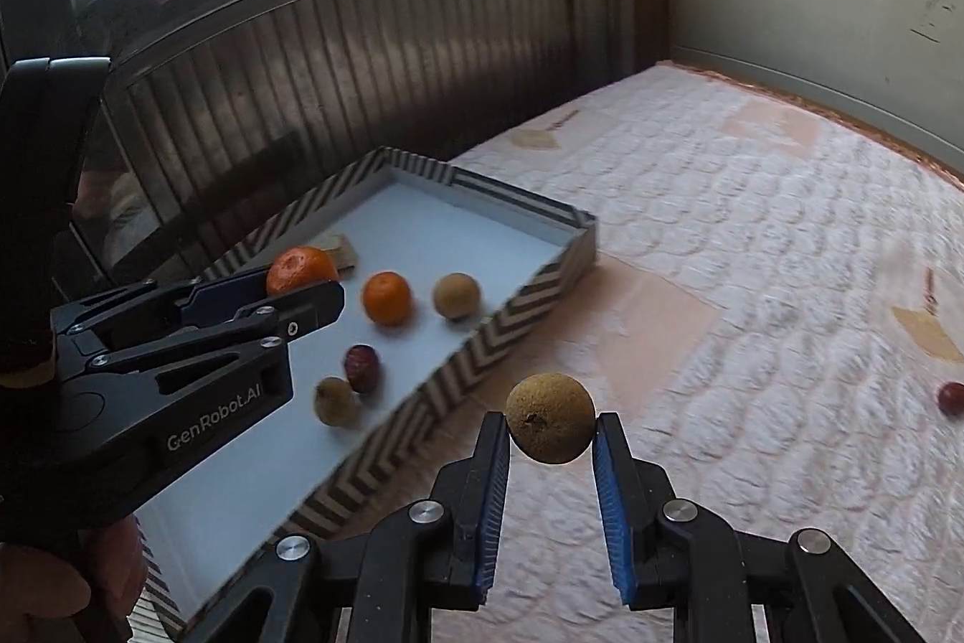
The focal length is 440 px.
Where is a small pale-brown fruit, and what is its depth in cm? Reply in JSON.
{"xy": [548, 412], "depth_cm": 11.1}
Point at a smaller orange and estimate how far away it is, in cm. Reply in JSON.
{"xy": [297, 267], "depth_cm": 16.8}
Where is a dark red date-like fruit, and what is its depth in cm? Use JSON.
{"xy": [361, 361], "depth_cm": 22.2}
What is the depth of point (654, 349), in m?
0.235
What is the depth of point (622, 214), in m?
0.320
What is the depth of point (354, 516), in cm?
18.2
